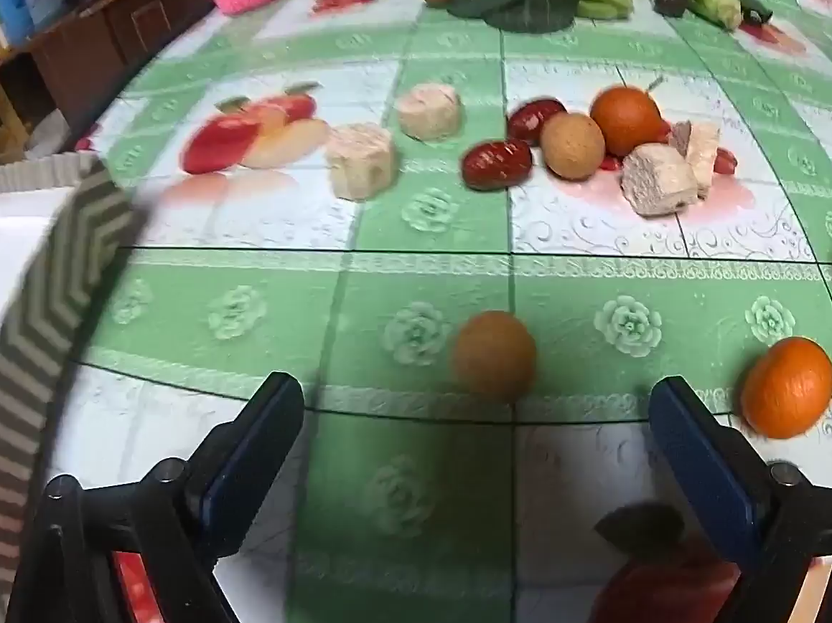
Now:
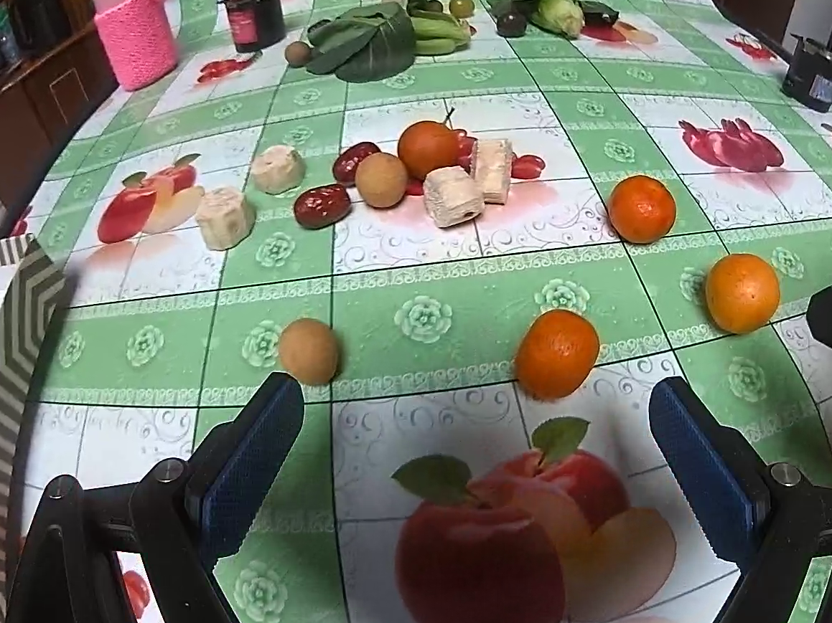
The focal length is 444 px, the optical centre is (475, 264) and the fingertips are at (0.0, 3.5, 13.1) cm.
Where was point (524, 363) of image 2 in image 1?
[758, 394]
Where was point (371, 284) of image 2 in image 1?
[562, 273]
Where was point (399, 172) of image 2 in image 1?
[598, 140]
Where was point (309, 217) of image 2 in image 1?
[482, 175]
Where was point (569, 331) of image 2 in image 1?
[818, 363]
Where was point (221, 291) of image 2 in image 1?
[353, 253]
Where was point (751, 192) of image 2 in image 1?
out of view
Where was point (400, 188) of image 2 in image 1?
[596, 160]
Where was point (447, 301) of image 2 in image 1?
[655, 307]
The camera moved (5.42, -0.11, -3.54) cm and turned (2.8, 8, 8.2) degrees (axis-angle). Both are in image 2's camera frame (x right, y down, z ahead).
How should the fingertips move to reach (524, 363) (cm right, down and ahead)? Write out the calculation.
Same point in image 1: (758, 394)
Lens distortion: too large to triangulate
Estimated depth: about 14.2 cm
Right of the camera = (x - centre x) * depth / focal length = (524 - 475) * 14.2 / 444 = 1.6 cm
Down from the camera = (y - centre y) * depth / focal length = (363 - 264) * 14.2 / 444 = 3.2 cm
Offset = (right, down, depth) - fingertips = (1.6, 3.2, 14.2) - (0.0, 3.5, 13.1) = (1.6, -0.3, 1.1) cm
Would the fingertips close on that exact spot? maybe
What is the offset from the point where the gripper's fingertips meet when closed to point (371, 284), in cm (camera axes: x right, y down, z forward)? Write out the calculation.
Same point in image 1: (562, 273)
Lens distortion: small
Without the rotation = (562, 273) rotated by (-2.8, -8, -8.2) degrees = (501, 286)
Disparity in x = 501 - 371 = 130 px
Pixels from centre = 501 - 475 = 26 px
Depth = (focal length * move right - pixels from centre * move ahead) / disparity = (444 * 5.42 - 26 * (-3.54)) / 130 = (2406.48 - (-92.04)) / 130 = 2498.52 / 130 = 19.2 cm
Right of the camera = (x - centre x) * depth / focal length = (371 - 475) * 19.2 / 444 = -4.5 cm
Down from the camera = (y - centre y) * depth / focal length = (284 - 264) * 19.2 / 444 = 0.9 cm
Offset = (right, down, depth) - fingertips = (-4.5, 0.9, 19.2) - (0.0, 3.5, 13.1) = (-4.5, -2.6, 6.1) cm
Would the fingertips close on that exact spot? no
